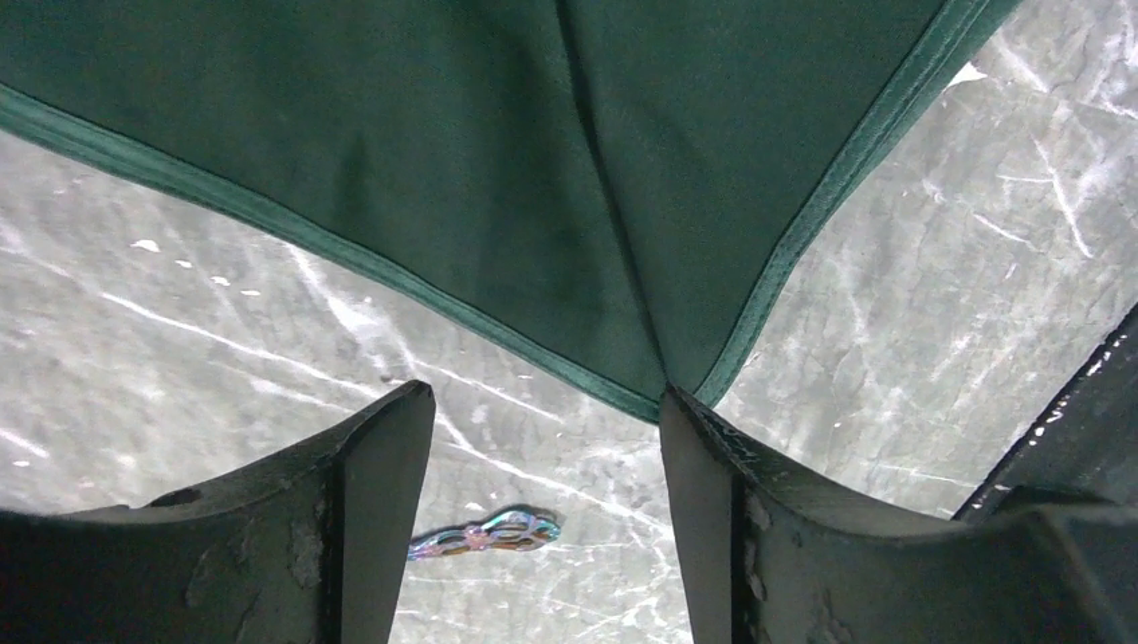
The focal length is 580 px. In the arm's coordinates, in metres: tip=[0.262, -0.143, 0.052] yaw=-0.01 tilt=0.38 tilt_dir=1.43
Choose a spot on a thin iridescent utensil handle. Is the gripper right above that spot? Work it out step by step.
Thin iridescent utensil handle: at (520, 529)
Going straight down, the gripper lands at: (542, 319)
Error right in the image ≈ -0.011 m
Error up in the image ≈ -0.102 m
Image right, in the arm's axes = (cos(yaw), sin(yaw)) = (cos(-0.01), sin(-0.01)) = (1.000, -0.010)
Image up, in the arm's axes = (-sin(yaw), cos(yaw)) = (0.010, 1.000)
Move = error right * image right + error up * image up = -0.011 * (1.000, -0.010) + (-0.102) * (0.010, 1.000) = (-0.012, -0.102) m
New position = tip + move = (0.262, -0.143) + (-0.012, -0.102) = (0.250, -0.245) m
Length of the move = sqrt((-0.012)^2 + (-0.102)^2) = 0.103 m
Lined up (within 0.02 m)? 0.103 >= 0.02, so no
